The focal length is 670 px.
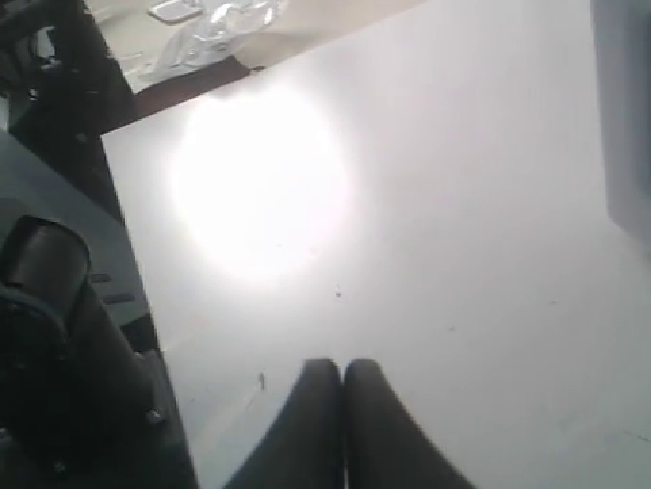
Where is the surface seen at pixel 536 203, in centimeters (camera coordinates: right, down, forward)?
(19.3, -3.7, 60.9)

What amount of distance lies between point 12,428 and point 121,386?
73 mm

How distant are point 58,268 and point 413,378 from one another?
25.0 cm

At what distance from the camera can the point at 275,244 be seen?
0.67 metres

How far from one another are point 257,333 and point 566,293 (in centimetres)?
24.9

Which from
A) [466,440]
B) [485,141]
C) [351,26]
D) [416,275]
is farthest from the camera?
[351,26]

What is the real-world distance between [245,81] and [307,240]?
0.53m

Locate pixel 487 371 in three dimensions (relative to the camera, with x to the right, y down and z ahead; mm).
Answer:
(113, 88, 465)

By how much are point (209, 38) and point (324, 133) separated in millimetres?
489

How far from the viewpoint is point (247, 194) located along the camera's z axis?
768 millimetres

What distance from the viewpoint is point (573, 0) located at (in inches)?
39.70

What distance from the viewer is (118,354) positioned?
18.56 inches

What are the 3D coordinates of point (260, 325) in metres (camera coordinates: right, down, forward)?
(-0.055, 0.069, 0.570)

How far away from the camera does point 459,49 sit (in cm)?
96.5

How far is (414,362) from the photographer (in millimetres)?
490

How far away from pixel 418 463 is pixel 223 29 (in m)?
1.24

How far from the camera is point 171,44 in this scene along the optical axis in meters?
1.28

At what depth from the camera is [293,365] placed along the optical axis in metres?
0.52

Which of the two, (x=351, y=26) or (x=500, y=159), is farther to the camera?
(x=351, y=26)

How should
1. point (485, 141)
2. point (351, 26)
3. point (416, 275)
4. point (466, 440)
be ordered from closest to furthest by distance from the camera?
point (466, 440) → point (416, 275) → point (485, 141) → point (351, 26)

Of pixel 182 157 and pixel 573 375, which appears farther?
pixel 182 157

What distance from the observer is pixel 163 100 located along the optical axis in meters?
1.12

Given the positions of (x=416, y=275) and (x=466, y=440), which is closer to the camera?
(x=466, y=440)
